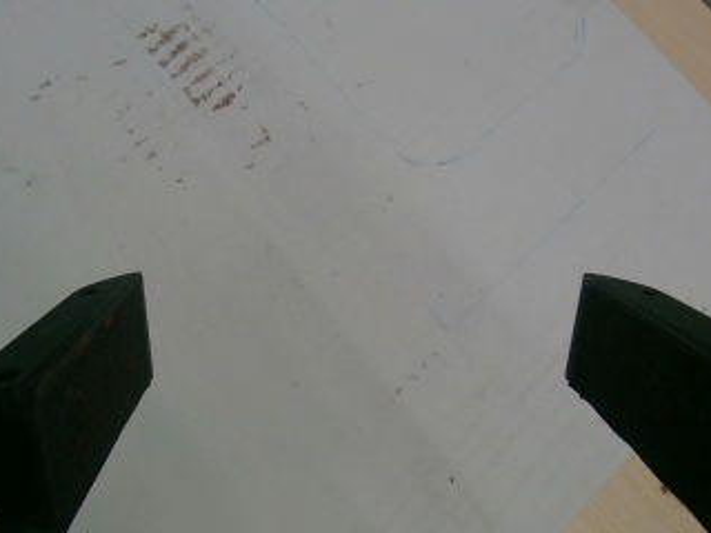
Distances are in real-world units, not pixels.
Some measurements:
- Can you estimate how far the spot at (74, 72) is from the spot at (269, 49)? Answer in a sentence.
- Between the spot at (269, 49) and the spot at (74, 72), the distance is 118 mm.
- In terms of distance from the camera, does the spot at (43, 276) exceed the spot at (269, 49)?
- No.
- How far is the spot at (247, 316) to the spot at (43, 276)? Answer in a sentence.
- The actual distance between the spot at (247, 316) and the spot at (43, 276) is close to 113 mm.
